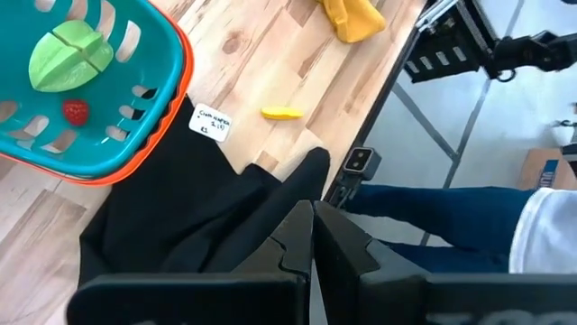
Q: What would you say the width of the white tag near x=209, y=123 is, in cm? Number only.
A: 3.4
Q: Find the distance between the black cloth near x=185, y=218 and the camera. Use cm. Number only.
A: 35.2
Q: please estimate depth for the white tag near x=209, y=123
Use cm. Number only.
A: 37.6
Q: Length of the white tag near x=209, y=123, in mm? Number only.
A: 49
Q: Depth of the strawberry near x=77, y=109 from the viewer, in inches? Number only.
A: 11.6
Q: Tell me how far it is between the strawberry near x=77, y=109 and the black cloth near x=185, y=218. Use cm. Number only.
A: 16.1
